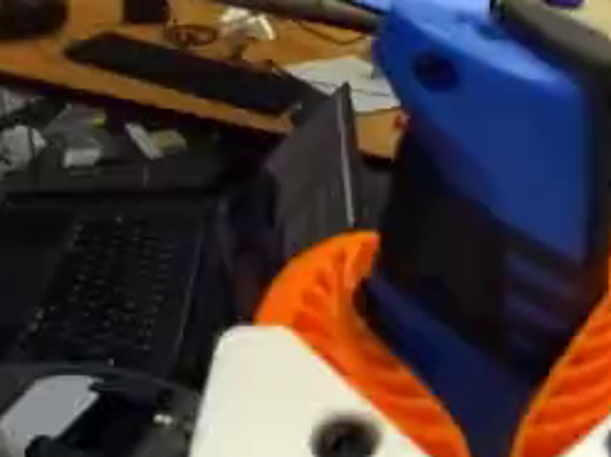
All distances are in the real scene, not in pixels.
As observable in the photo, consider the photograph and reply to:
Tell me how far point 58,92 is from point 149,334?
92.4cm

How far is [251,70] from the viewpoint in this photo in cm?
177.7

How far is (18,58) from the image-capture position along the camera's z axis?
5.719 feet

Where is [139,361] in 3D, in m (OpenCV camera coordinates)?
(-0.139, 0.115, 0.821)

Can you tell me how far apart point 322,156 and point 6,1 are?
117.4 centimetres

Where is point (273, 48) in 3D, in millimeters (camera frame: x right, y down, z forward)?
(-64, -377, 1914)

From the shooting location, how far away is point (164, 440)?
44.3 cm

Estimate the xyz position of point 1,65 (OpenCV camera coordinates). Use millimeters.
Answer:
(-526, -290, 1700)

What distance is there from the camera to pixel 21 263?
0.954m

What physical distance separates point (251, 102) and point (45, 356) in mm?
886

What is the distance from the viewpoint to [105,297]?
904 millimetres

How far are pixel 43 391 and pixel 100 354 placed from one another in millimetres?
363

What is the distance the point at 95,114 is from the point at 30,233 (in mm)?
2479

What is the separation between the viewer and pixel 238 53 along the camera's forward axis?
1.878m

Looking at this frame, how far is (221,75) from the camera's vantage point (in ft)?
5.700

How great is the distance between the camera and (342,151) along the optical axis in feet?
2.998

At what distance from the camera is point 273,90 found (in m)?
1.697
